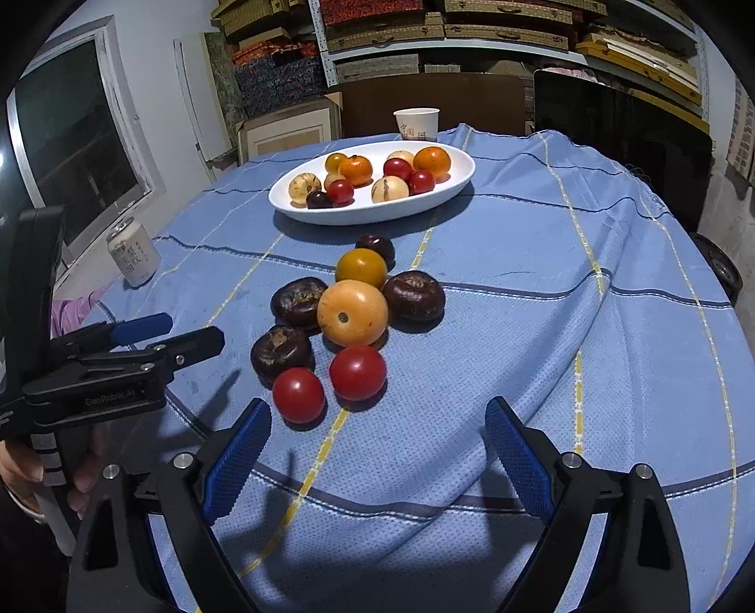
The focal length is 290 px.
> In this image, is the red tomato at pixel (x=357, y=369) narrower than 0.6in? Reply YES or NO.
NO
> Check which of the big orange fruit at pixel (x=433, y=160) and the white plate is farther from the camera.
The big orange fruit
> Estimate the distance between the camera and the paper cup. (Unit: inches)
15in
